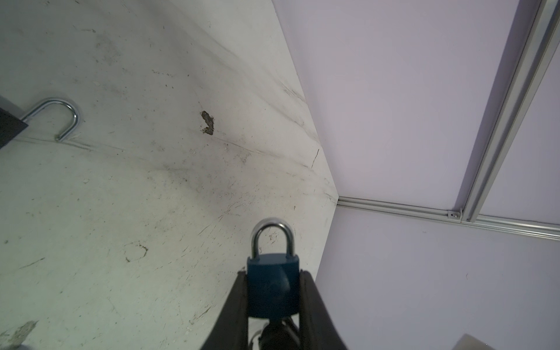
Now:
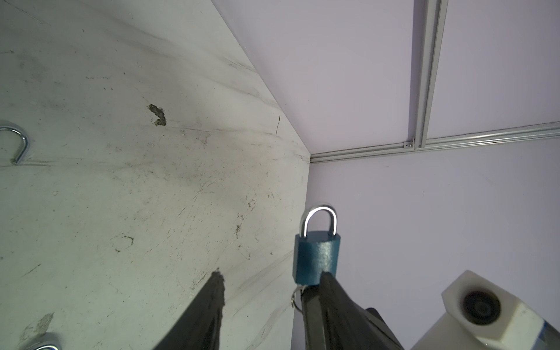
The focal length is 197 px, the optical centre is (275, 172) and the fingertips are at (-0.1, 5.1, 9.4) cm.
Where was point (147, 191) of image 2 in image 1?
[176, 199]
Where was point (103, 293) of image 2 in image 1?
[98, 309]
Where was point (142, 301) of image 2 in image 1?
[136, 327]
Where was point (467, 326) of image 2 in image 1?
out of view
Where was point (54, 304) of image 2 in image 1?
[42, 310]
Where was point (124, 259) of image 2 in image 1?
[131, 271]
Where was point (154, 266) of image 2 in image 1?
[159, 287]
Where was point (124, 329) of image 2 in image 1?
out of view
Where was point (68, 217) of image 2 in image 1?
[90, 210]
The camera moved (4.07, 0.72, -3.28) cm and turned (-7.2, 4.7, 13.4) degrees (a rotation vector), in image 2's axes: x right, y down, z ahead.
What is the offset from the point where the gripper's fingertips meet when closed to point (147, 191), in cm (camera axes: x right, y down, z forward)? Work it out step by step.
Same point in image 1: (176, 199)
Lens distortion: small
Without the rotation = (176, 199) rotated by (7.2, -4.7, -13.4) degrees = (163, 200)
Disparity in x = 163 − 147 = 16 px
Pixels from centre = 163 − 275 = -112 px
Depth = (focal length × move right − pixels from centre × move ahead) / disparity = (197 × 4.07 − (-112) × (-3.28)) / 16 = (801.79 − 367.36) / 16 = 434.43 / 16 = 27.2 cm
Right of the camera = (x − centre x) × depth / focal length = (147 − 275) × 27.2 / 197 = -17.7 cm
Down from the camera = (y − centre y) × depth / focal length = (191 − 172) × 27.2 / 197 = 2.6 cm
From the fingertips = (right, down, depth) − fingertips = (-17.7, 2.6, 27.2) − (-0.1, 5.1, 9.4) = (-17.6, -2.5, 17.8) cm
Would closing now pinch that exact spot? no
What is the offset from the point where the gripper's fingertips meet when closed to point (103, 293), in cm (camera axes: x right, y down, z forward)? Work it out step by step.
Same point in image 1: (98, 309)
Lens distortion: small
Without the rotation = (98, 309) rotated by (7.2, -4.7, -13.4) degrees = (119, 320)
Disparity in y = 320 − 293 = 27 px
Pixels from centre = 320 − 172 = 148 px
Depth = (focal length × move down − pixels from centre × move ahead) / disparity = (197 × 0.72 − 148 × (-3.28)) / 27 = (141.84 − (-485.44)) / 27 = 627.28 / 27 = 23.2 cm
Right of the camera ≈ -20.2 cm
Down from the camera ≈ 13.4 cm
From the fingertips = (right, down, depth) − fingertips = (-20.2, 13.4, 23.2) − (-0.1, 5.1, 9.4) = (-20.1, 8.3, 13.8) cm
Would closing now pinch that exact spot? no
